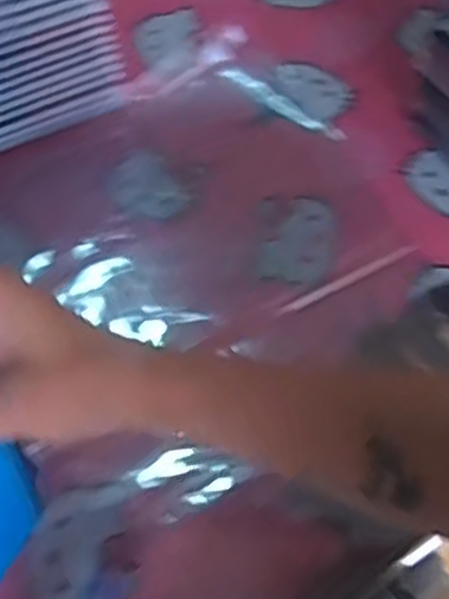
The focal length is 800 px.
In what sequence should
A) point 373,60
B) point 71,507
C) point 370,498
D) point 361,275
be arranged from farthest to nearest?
1. point 373,60
2. point 361,275
3. point 71,507
4. point 370,498

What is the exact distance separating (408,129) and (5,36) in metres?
0.357

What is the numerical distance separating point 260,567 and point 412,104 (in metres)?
0.407

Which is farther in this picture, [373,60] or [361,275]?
[373,60]

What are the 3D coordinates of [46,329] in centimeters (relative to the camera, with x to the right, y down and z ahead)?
(-7.6, 1.2, 35.2)

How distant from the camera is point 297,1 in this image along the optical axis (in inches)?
30.46

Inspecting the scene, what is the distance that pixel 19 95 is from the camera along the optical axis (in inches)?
26.35

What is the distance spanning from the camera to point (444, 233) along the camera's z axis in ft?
2.209

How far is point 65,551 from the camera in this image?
57.6 cm

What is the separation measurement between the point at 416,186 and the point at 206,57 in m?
0.225

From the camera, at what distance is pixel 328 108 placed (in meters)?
0.719

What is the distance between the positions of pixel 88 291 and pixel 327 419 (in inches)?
12.78

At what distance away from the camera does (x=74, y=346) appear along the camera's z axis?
35.7 cm

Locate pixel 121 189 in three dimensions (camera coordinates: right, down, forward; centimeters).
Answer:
(-8.8, -9.5, 68.3)

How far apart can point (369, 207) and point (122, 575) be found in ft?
1.143

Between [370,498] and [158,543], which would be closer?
[370,498]

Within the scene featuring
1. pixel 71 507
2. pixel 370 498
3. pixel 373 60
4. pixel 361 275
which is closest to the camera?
pixel 370 498

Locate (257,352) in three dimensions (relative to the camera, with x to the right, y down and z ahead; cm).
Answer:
(2.6, 3.9, 63.9)

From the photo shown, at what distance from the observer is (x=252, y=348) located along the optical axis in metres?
0.639

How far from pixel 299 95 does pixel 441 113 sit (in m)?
0.138

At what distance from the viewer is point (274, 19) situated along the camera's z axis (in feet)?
2.544

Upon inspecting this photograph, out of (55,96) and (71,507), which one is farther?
(55,96)

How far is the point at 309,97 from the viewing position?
0.723 meters
